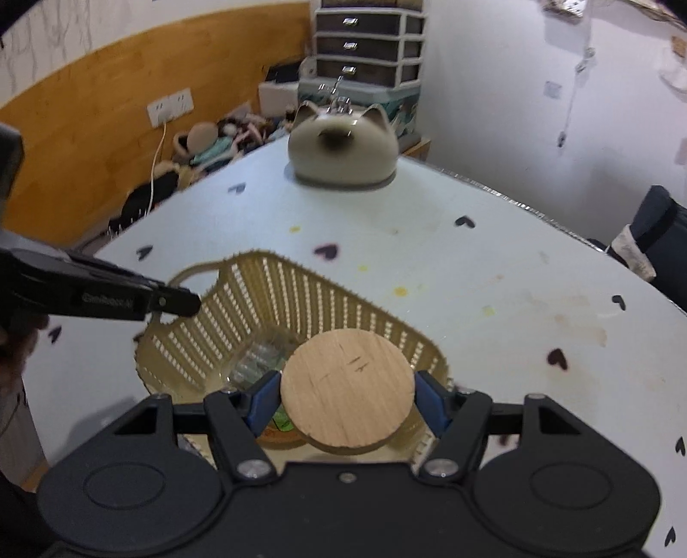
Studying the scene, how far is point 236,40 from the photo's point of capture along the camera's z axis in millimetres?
839

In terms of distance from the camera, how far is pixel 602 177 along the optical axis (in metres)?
0.764

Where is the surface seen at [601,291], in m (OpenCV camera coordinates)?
(0.350, -0.010, 0.344)

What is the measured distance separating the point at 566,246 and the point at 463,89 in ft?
2.746

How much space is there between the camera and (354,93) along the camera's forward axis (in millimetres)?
865

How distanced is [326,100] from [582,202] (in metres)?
0.960

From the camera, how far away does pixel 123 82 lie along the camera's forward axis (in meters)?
0.622

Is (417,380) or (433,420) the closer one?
(433,420)

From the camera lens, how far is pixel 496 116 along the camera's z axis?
902 mm

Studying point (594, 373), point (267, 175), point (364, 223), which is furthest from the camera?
point (267, 175)

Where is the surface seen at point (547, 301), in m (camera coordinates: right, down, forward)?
(0.238, 0.005, 0.334)

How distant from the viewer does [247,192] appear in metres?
0.470

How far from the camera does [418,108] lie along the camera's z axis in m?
1.067

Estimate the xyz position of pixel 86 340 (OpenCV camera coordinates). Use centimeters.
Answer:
(-32.6, 5.2, 29.3)

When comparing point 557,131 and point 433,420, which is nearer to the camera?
point 433,420

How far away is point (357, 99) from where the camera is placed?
34.38 inches

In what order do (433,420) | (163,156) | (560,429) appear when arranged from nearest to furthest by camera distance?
(560,429), (433,420), (163,156)

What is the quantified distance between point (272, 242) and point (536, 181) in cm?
101.3

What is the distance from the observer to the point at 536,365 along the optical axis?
0.926 ft

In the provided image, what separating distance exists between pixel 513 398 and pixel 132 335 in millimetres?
407

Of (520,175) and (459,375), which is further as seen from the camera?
(520,175)

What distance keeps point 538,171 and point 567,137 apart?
181 millimetres

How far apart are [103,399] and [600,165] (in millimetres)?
1312
